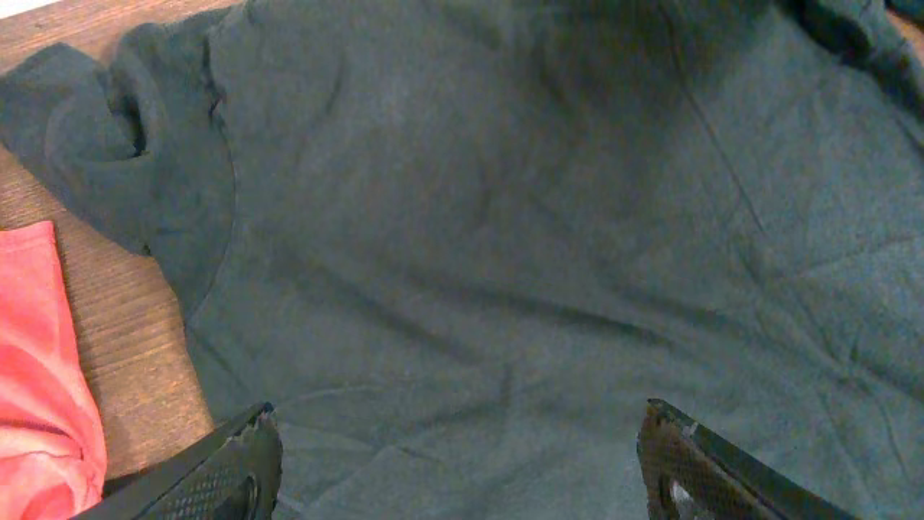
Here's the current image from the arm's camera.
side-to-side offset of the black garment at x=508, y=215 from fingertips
1 in right or so.

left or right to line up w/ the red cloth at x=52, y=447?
Pretty sure it's left.

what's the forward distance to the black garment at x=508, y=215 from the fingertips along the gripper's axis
Something like 8 in.

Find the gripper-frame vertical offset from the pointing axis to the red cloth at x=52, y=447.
Around 5 in down, I think.

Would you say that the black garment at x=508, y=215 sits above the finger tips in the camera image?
Yes.

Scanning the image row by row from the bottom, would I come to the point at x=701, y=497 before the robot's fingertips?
Yes.

